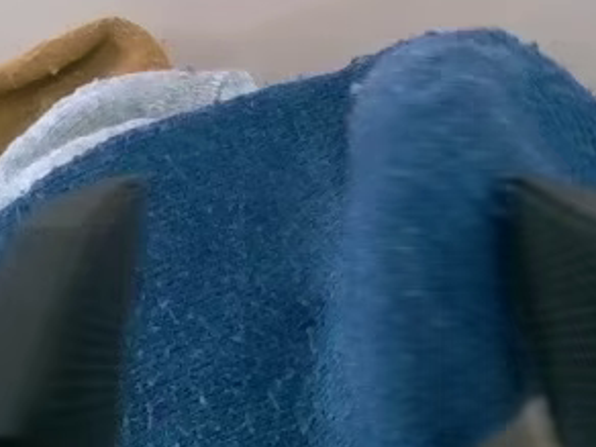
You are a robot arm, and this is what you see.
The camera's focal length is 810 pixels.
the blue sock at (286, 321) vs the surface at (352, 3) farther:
surface at (352, 3)
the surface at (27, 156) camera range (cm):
16.9
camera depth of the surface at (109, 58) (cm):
20.9
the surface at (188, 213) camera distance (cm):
13.8
